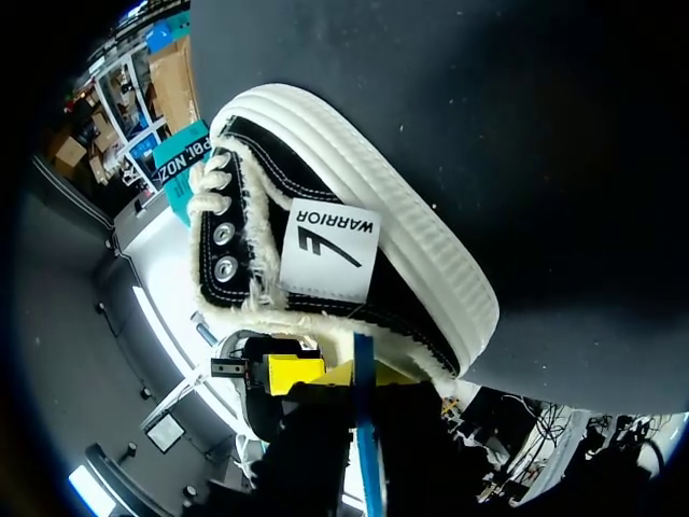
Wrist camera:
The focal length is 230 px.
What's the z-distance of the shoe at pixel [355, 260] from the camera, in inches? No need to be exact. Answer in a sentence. The shoe at pixel [355, 260] has a depth from the camera of 3 inches.
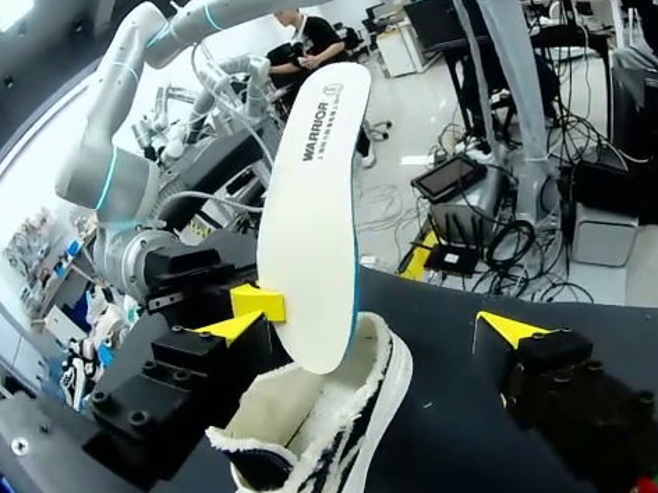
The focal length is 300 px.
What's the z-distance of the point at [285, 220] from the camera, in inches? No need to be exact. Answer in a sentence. The point at [285, 220] has a depth from the camera of 8 inches.
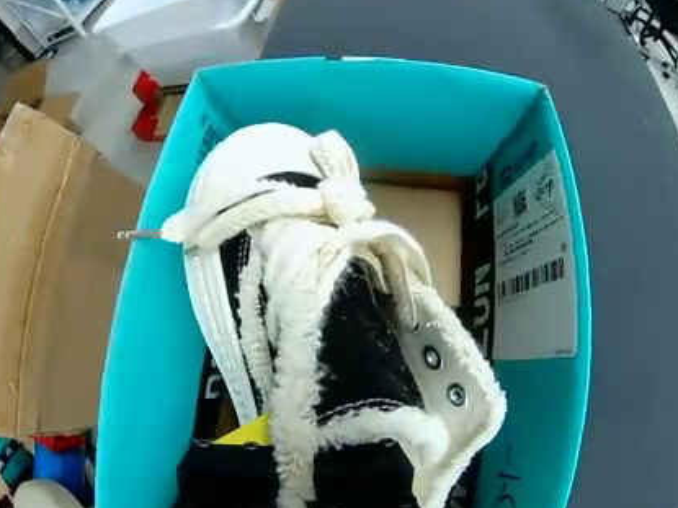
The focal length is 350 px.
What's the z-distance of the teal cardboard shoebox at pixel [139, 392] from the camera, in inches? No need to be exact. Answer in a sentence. The teal cardboard shoebox at pixel [139, 392] has a depth from the camera of 6 inches.
